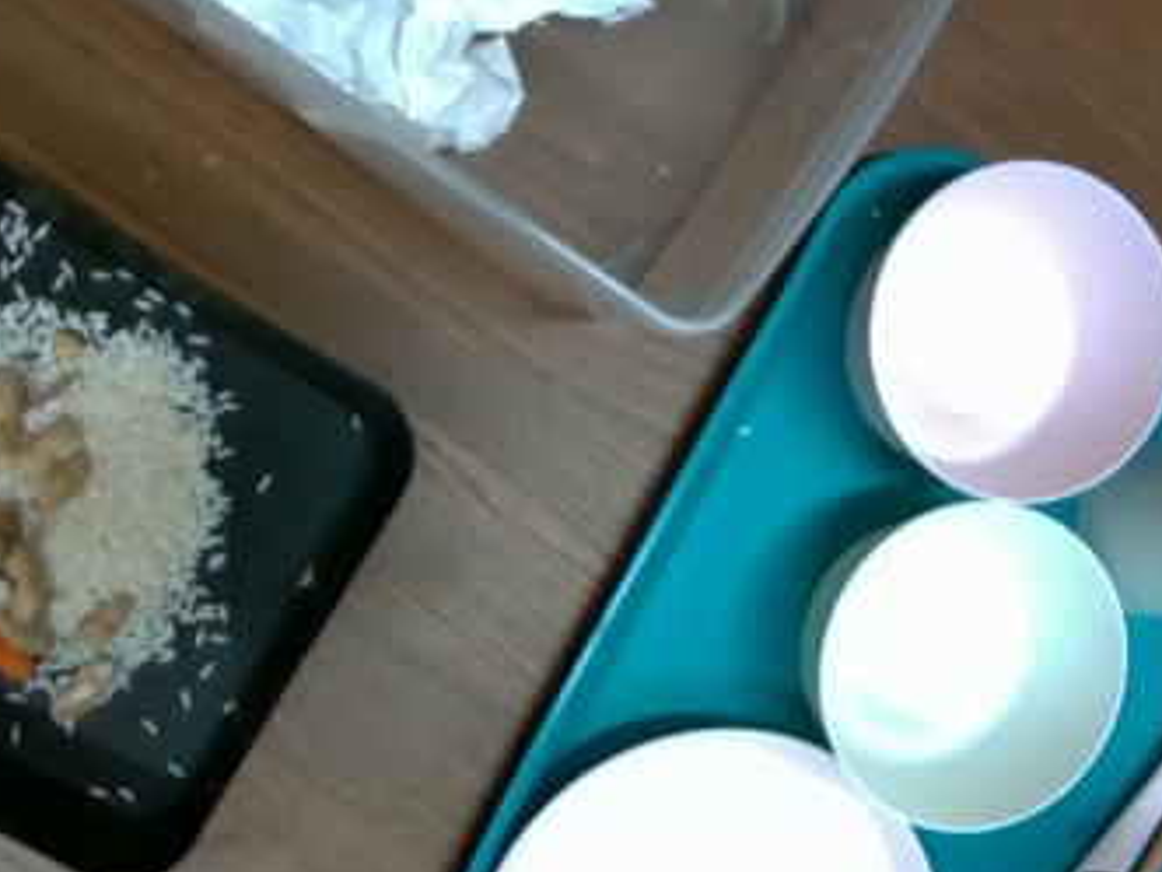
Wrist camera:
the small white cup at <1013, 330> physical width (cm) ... 11.6
